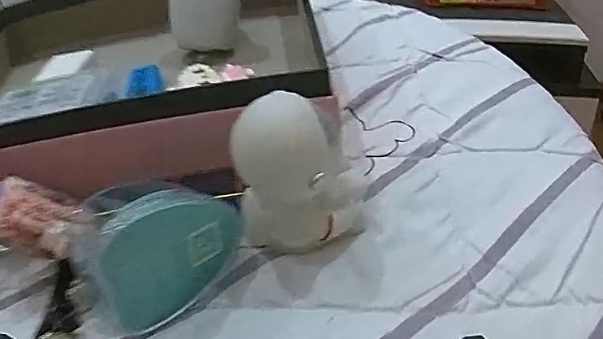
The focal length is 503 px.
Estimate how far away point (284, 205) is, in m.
0.197
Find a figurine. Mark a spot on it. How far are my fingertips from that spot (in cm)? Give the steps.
Where the fingertips would meet: at (236, 337), depth ≈ 12.9 cm
Figurine: at (291, 171), depth ≈ 18.5 cm
Forward = object depth − fingertip depth = 18.5 − 12.9 = 5.6 cm
Right of the fingertips ≈ 2.1 cm
Down from the fingertips ≈ -4.7 cm
Total distance = √(forward² + right² + down²) = √(5.6² + 2.1² + (-4.7)²) = 7.6 cm
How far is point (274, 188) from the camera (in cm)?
19.1
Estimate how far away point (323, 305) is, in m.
0.193
